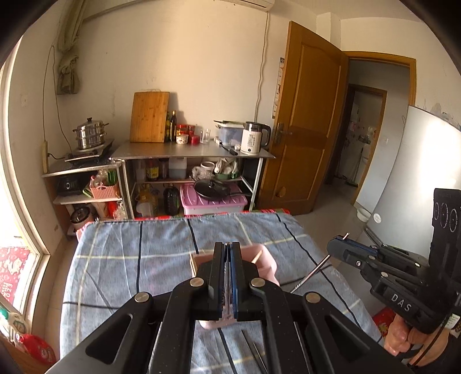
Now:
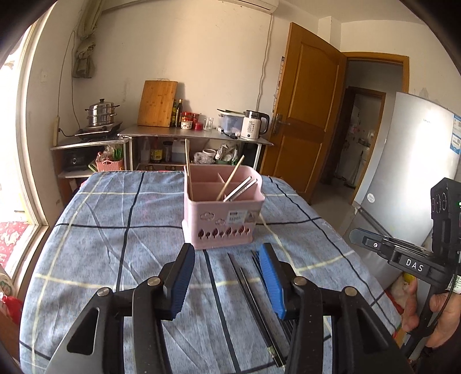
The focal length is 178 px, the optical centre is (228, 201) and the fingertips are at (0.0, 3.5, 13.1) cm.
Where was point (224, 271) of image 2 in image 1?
[240, 349]
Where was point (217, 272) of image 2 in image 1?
[234, 350]
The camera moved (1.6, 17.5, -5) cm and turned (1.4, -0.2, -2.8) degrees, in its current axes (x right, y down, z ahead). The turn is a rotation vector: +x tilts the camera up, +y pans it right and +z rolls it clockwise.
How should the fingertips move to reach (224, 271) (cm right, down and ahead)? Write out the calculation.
In image 1: (240, 349)
Lens distortion: too large to triangulate
Depth ≈ 30.4 cm
Right of the camera ≈ -0.7 cm
Down from the camera ≈ 12.6 cm
Offset = (right, down, depth) - fingertips = (-0.7, 12.6, 30.4) - (0.0, 3.5, 13.1) = (-0.7, 9.1, 17.3) cm
If I closed now, would that point be between the fingertips? no
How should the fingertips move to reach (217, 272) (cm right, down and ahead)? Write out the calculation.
In image 1: (234, 350)
Lens distortion: too large to triangulate
Depth ≈ 30.0 cm
Right of the camera ≈ -1.9 cm
Down from the camera ≈ 12.6 cm
Offset = (right, down, depth) - fingertips = (-1.9, 12.6, 30.0) - (0.0, 3.5, 13.1) = (-1.9, 9.1, 16.9) cm
If I closed now, would that point be between the fingertips? no
